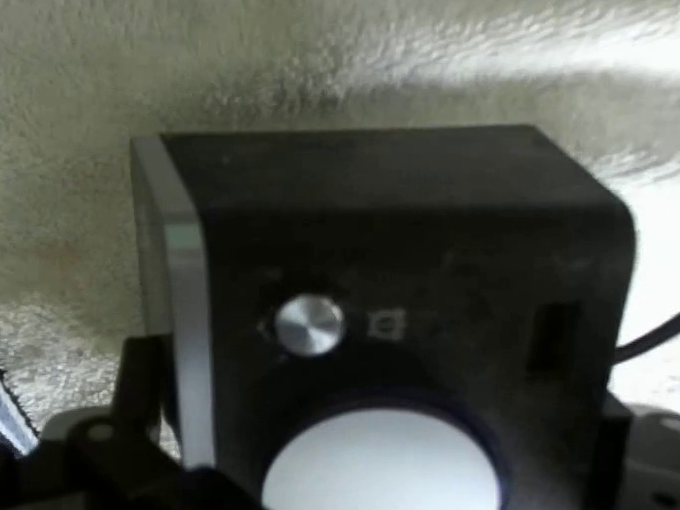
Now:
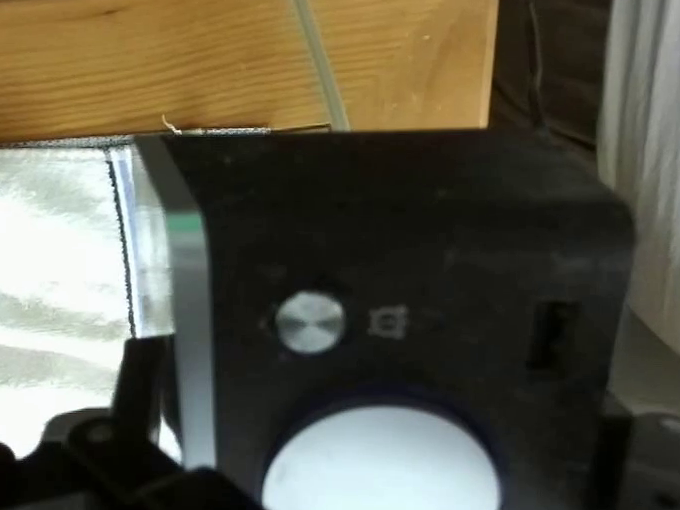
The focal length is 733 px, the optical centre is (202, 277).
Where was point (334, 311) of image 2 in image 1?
moved
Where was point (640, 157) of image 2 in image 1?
out of view
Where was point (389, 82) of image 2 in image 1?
out of view
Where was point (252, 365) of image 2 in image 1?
moved
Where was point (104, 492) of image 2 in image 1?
on the gripper
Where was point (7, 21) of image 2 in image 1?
out of view
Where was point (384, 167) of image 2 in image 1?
moved
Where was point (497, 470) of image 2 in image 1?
moved
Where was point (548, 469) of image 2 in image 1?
on the gripper
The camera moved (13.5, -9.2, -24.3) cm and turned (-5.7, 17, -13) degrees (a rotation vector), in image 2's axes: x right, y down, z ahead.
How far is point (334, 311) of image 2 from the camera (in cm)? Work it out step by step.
In image 1: it moved, so can't triangulate
Estimated depth: about 11.6 cm
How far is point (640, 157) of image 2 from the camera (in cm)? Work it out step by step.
In image 1: out of view, so can't triangulate
Estimated depth: about 61.2 cm
